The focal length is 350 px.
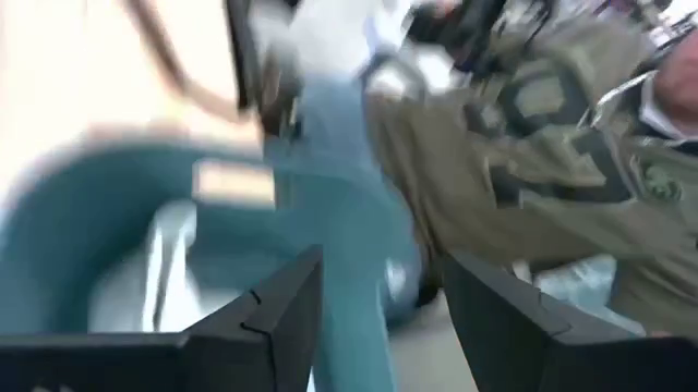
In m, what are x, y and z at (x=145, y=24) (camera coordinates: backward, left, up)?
(-0.309, 0.183, 0.156)

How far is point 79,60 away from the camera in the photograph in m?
0.266

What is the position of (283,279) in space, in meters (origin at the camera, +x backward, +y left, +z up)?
(-0.082, 0.016, -0.018)

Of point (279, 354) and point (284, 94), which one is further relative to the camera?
point (284, 94)

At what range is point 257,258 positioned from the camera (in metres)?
0.278

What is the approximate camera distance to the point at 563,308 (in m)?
0.067

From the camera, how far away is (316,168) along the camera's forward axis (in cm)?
20.9

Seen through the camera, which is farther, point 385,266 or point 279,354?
point 385,266

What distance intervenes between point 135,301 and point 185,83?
7.41 inches

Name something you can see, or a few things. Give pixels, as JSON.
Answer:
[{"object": "teal tub", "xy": [121, 219]}]

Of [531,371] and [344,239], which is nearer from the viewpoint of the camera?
[531,371]

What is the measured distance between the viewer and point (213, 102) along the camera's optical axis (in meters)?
0.318

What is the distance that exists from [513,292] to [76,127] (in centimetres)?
29.7

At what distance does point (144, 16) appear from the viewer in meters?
0.311

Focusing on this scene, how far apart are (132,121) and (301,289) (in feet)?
0.866

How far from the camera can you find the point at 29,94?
240mm

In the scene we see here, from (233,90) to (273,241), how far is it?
0.531ft

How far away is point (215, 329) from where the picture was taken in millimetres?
59
